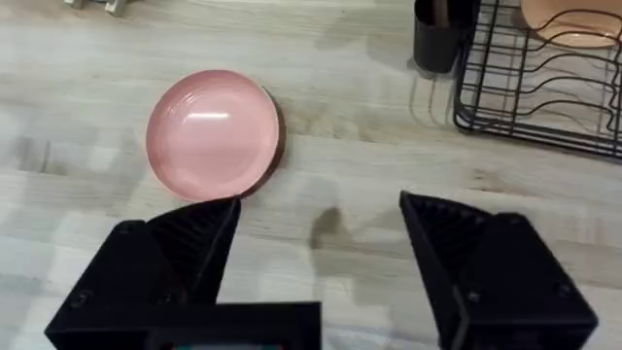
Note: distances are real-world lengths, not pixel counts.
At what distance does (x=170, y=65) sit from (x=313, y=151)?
239mm

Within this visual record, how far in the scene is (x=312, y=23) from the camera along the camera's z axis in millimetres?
484

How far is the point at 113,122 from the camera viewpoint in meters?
0.493

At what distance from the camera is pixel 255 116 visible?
1.541ft

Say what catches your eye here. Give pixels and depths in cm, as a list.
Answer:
- rack [544,82]: 43.4 cm
- dark holder [437,34]: 33.8 cm
- peach-orange plate [573,20]: 41.7 cm

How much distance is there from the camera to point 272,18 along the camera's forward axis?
19.39 inches

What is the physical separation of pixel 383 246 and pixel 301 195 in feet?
0.382

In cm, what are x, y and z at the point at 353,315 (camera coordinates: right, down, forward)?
(4.4, 17.0, 41.6)

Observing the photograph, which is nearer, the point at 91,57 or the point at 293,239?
the point at 293,239

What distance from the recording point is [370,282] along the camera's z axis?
0.420 m

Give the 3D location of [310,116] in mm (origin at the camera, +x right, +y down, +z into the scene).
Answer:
(-6, -70, 462)

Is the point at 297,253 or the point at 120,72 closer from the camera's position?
the point at 297,253

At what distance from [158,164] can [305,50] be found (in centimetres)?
24.7

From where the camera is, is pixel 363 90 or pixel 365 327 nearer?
pixel 365 327

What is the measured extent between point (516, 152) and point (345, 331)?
294 mm

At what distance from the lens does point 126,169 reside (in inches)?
18.87

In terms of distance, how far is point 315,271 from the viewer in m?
0.429

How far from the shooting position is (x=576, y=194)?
1.345 feet
